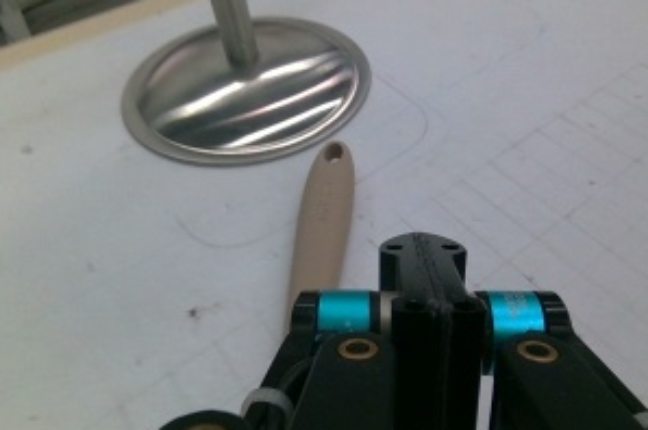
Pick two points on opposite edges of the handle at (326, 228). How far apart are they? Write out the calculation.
Physical size ~ 2.3 cm
Edge pixels: (296, 224), (348, 231)
Size in the image = sqrt((348 - 296)**2 + (231 - 224)**2) = 52 px
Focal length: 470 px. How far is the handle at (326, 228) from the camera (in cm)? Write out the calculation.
Depth = focal length * physical size / size in the image = 470 * 2.3 / 52 = 20.8 cm
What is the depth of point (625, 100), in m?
0.271
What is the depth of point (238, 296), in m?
0.200
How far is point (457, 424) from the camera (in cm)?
7.4
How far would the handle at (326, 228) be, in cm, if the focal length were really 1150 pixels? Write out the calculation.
Depth = focal length * physical size / size in the image = 1150 * 2.3 / 52 = 50.9 cm
